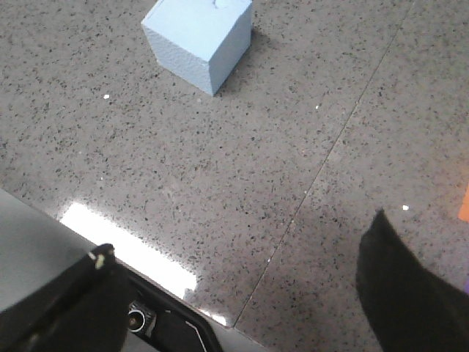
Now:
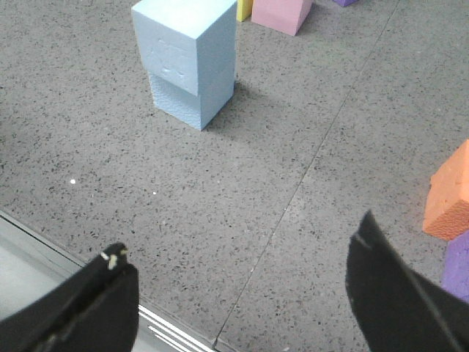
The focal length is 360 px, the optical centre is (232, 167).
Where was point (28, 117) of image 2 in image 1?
[21, 83]
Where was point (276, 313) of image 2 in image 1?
[292, 305]
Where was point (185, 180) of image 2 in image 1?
[197, 159]
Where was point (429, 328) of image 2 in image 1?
on the gripper
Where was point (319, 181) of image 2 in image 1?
[347, 158]
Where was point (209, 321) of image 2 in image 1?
[225, 312]
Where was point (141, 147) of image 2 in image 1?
[147, 119]
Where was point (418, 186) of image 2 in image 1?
[461, 163]
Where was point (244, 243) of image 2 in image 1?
[261, 232]
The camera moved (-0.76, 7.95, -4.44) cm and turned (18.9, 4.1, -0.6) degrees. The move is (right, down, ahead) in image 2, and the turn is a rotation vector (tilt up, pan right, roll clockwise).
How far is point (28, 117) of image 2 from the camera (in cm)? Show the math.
Match in image 1: (21, 83)
Lens distortion: small
With the camera's turn undone = (21, 83) rotated by (-18.9, -4.1, 0.6) degrees = (-10, 200)
Disparity in y = 200 - 117 = 83 px
Pixels from centre = 200 - 167 = 33 px
Depth = (focal length * move down - pixels from centre * move ahead) / disparity = (360 * 7.95 - 33 * (-4.44)) / 83 = (2862 - (-146.52)) / 83 = 3008.52 / 83 = 36.2 cm
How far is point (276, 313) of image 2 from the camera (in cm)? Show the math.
Match in image 1: (292, 305)
Lens distortion: small
With the camera's turn undone = (292, 305) rotated by (-18.9, -4.1, 0.6) degrees = (273, 466)
Disparity in y = 466 - 313 = 153 px
Pixels from centre = 466 - 167 = 299 px
Depth = (focal length * move down - pixels from centre * move ahead) / disparity = (360 * 7.95 - 299 * (-4.44)) / 153 = (2862 - (-1327.56)) / 153 = 4189.56 / 153 = 27.4 cm
